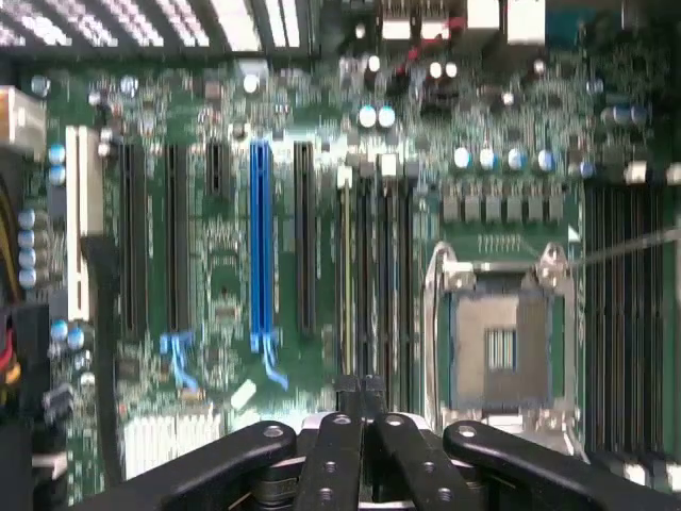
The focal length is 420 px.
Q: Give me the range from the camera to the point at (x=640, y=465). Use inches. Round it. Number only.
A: 8
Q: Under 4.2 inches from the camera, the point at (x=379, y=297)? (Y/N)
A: N
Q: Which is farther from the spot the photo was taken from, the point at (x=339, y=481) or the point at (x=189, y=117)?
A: point at (x=189, y=117)
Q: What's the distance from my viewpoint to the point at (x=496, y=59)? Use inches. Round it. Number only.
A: 8
